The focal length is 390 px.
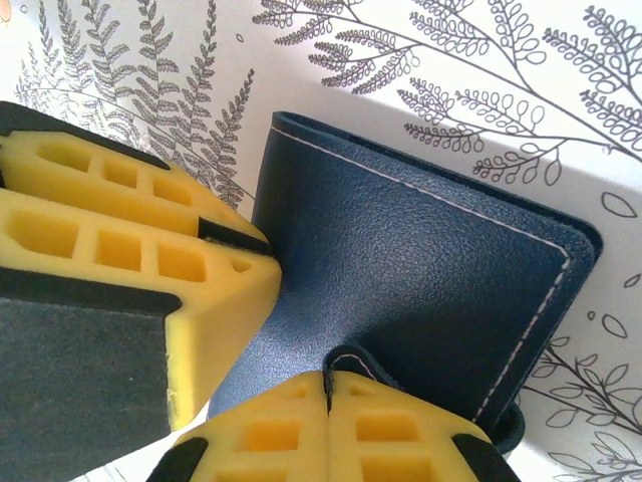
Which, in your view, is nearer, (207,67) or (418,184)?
(418,184)

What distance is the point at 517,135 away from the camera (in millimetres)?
78

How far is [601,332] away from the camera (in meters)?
0.077

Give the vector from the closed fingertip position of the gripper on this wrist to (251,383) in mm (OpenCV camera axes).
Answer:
(-23, 7, 25)

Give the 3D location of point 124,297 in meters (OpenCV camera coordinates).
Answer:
(-0.031, 0.009, 0.062)

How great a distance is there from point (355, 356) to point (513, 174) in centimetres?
5.4

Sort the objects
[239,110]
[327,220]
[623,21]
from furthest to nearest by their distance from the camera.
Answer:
[239,110] → [327,220] → [623,21]

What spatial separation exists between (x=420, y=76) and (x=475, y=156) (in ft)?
0.071

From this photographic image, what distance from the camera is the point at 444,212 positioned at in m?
0.078

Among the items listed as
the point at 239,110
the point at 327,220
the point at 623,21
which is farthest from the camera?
the point at 239,110

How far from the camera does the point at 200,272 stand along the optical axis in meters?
0.083

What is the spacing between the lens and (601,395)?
0.260ft

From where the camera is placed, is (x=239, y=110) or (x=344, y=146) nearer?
(x=344, y=146)

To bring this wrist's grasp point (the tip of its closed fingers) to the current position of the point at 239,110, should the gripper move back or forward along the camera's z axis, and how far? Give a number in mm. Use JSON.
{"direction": "forward", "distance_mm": 23}

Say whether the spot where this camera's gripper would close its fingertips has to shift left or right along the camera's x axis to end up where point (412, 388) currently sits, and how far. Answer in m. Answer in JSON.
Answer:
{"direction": "right", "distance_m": 0.019}

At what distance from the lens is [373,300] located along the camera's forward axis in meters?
0.091

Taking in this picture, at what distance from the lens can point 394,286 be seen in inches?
3.43

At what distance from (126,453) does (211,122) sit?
0.304 feet

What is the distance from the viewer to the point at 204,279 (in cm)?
8.1

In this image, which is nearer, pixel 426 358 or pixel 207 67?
pixel 426 358

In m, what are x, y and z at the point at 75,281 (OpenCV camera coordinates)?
(-0.038, 0.006, 0.059)

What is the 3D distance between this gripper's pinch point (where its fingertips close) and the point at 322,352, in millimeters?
11

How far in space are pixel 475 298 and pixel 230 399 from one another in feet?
0.284

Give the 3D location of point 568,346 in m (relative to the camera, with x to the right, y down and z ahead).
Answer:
(0.051, 0.022, 0.081)

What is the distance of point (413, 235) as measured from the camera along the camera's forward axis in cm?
8.3

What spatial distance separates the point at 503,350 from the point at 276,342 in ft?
0.195

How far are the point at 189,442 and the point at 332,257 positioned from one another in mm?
50
